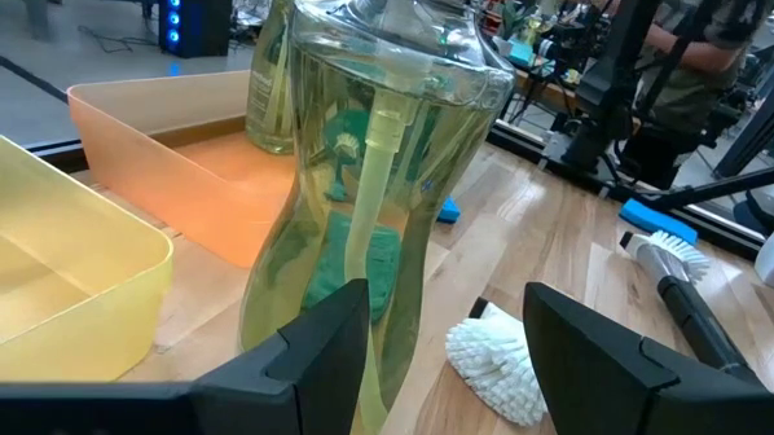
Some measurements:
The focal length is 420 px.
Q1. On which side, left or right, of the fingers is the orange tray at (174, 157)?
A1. Left.

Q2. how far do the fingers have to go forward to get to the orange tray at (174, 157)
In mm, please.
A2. 179 millimeters.

